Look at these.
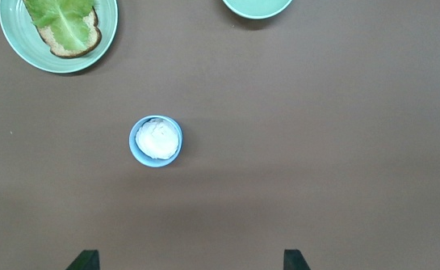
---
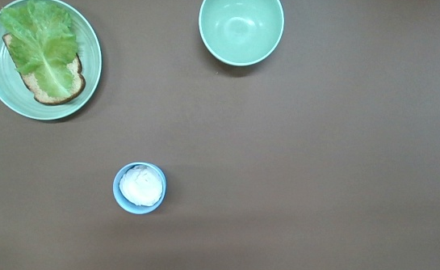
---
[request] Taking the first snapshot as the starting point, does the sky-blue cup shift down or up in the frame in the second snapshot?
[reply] down
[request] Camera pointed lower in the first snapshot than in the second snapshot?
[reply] yes
